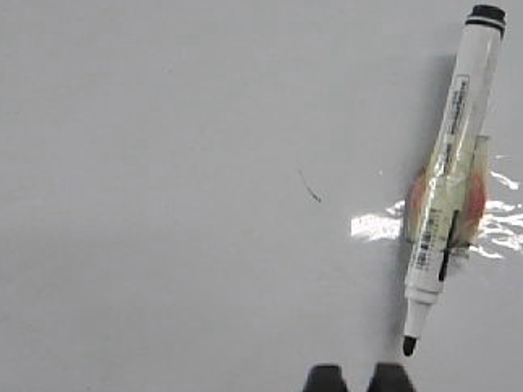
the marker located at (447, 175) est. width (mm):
16
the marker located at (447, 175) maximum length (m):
0.139
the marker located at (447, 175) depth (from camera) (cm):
30.4
